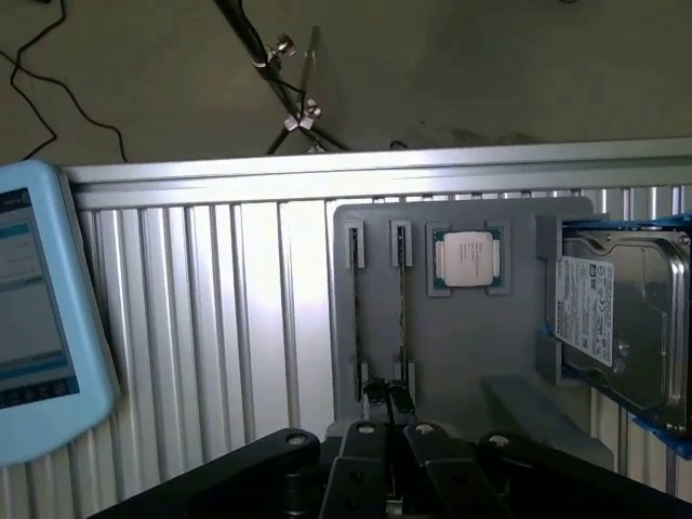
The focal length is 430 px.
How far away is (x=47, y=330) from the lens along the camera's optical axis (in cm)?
32.6

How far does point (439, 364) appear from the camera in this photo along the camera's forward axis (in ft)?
1.14

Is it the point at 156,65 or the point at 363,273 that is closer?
the point at 363,273

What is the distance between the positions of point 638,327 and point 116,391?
36.4 cm

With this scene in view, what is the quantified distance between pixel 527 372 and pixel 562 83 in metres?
1.07

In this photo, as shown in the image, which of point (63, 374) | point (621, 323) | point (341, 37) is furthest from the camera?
point (341, 37)

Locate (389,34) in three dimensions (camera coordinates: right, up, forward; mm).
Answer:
(120, 621, 1139)

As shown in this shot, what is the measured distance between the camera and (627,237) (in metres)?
0.23

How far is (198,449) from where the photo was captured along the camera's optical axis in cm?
37.0

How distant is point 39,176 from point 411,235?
0.28 meters

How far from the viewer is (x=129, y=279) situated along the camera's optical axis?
1.181ft

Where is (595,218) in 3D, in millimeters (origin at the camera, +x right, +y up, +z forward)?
(177, 32, 299)

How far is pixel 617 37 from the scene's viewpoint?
1.12m

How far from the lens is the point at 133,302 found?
36.1 centimetres

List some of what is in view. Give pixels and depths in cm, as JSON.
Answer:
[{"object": "slatted table", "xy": [239, 304], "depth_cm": 36.1}, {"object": "silver processor chip", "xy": [467, 261], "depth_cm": 32.7}, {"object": "light-blue tablet", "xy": [38, 314], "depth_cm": 32.6}, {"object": "tray", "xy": [465, 346], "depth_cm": 34.5}, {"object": "ram", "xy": [402, 304], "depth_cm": 33.9}]

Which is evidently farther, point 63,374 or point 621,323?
point 63,374

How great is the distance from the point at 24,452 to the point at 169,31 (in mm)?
1158

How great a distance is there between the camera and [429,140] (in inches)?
45.47
